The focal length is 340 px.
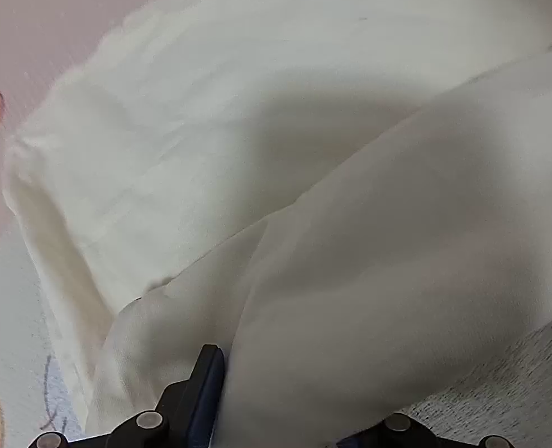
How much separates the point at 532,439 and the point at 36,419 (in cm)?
30.5

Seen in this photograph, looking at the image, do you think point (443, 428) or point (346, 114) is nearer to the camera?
point (443, 428)

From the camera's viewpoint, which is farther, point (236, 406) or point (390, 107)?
point (390, 107)

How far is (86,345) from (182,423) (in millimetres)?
117

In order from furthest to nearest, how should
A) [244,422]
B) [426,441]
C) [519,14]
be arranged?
[519,14] > [244,422] > [426,441]

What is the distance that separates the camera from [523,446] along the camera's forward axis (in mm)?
99

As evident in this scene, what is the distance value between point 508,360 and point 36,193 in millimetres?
291

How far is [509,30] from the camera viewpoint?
0.151 meters

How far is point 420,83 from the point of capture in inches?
6.23

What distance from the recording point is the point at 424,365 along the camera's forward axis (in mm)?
75

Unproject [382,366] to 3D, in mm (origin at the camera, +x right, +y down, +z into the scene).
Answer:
(27, 35, 78)

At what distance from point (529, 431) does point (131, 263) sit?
0.217m

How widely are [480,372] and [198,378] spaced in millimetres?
115

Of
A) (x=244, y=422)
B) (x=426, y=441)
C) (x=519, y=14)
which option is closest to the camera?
(x=426, y=441)

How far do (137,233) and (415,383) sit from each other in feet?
0.514

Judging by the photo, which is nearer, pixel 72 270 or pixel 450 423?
pixel 450 423

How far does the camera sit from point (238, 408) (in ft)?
0.297

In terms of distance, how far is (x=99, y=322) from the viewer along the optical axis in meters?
0.163

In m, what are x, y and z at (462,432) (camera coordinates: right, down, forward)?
(0.081, 0.087, 0.112)

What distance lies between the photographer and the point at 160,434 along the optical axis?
0.065 meters

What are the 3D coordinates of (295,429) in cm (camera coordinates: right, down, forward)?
(0.5, 5.7, 8.4)

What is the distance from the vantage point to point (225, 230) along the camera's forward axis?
16.5cm

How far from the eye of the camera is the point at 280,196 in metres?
0.162
